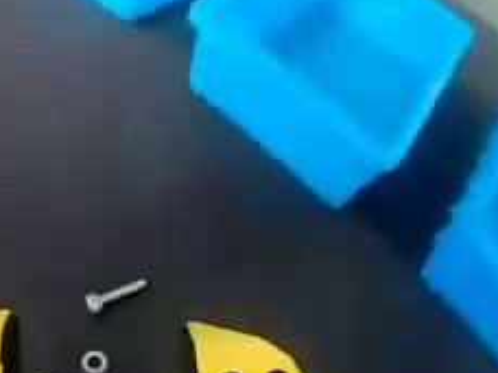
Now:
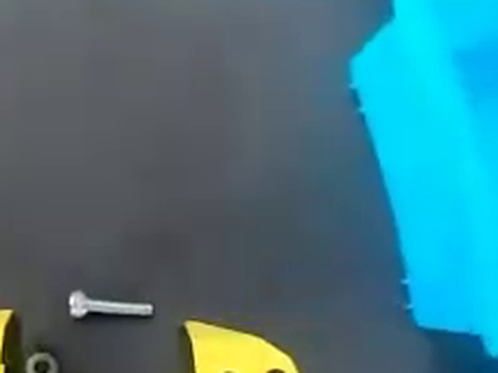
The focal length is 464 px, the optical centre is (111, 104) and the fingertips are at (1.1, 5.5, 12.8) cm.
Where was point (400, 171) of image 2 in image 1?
[258, 122]
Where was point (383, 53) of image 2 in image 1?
[205, 58]
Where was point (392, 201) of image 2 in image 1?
[267, 147]
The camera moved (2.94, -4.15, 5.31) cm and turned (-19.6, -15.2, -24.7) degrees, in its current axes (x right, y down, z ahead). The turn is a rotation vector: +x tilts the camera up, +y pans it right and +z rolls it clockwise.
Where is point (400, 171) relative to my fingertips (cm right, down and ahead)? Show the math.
Match in image 1: (258, 122)
Lens distortion: large, but it has little effect on this depth
Without the rotation = (258, 122) rotated by (19.6, 15.2, 24.7) degrees = (423, 56)
Parallax in y = 56 − 171 = -115 px
Pixels from centre = 56 − 104 = -48 px
Depth = (focal length × move down − pixels from centre × move ahead) / parallax = (464 × (-4.15) − (-48) × 5.31) / (-115) = (-1925.6 − (-254.88)) / (-115) = -1670.72 / (-115) = 14.5 cm
Right of the camera ≈ 10.6 cm
Down from the camera ≈ 2.5 cm
Offset = (right, down, depth) − fingertips = (10.6, 2.5, 14.5) − (1.1, 5.5, 12.8) = (9.5, -3.0, 1.7) cm
Between the fingers? no
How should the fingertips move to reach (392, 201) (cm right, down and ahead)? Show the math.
Match in image 1: (267, 147)
Lens distortion: too large to triangulate
Depth by eye ≈ 14.7 cm
Right of the camera ≈ 10.4 cm
Down from the camera ≈ 3.6 cm
Offset = (right, down, depth) − fingertips = (10.4, 3.6, 14.7) − (1.1, 5.5, 12.8) = (9.3, -1.9, 1.9) cm
Between the fingers? no
